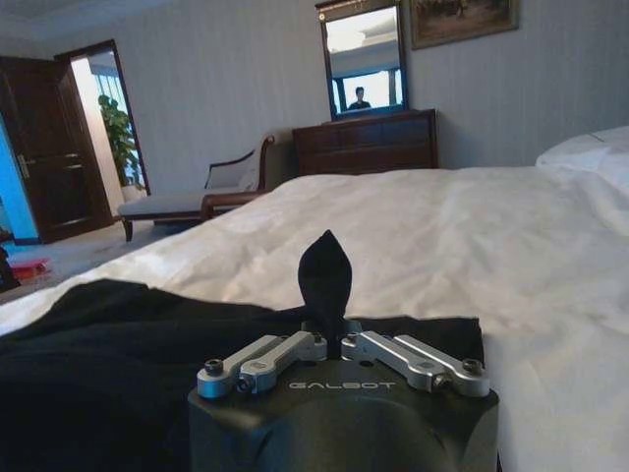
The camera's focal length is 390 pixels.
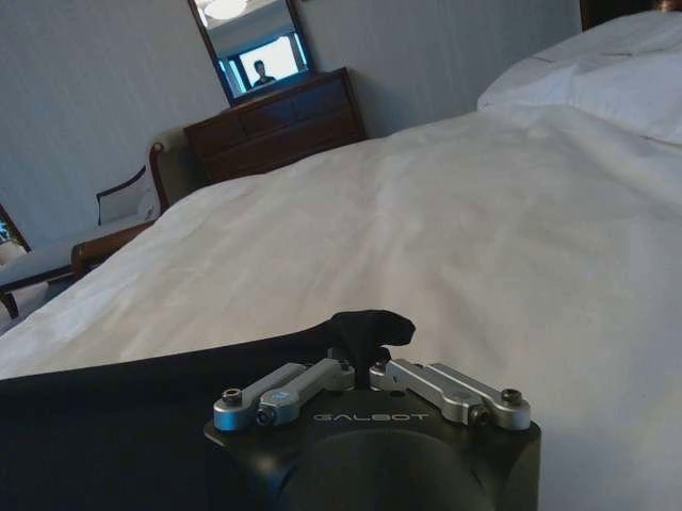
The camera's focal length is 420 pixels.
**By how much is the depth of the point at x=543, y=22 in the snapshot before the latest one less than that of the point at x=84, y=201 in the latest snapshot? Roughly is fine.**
0.7 m

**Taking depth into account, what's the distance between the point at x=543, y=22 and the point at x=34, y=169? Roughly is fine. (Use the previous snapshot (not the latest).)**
5.0 m

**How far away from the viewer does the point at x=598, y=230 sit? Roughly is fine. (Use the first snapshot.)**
0.6 m

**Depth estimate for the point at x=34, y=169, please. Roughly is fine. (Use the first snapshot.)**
4.2 m

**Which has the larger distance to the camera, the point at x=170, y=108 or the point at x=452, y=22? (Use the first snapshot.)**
the point at x=170, y=108

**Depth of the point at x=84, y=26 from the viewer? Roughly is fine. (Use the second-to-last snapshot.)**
4.2 m

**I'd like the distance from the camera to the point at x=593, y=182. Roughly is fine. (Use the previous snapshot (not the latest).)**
0.9 m

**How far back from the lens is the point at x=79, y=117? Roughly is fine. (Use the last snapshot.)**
3.3 m

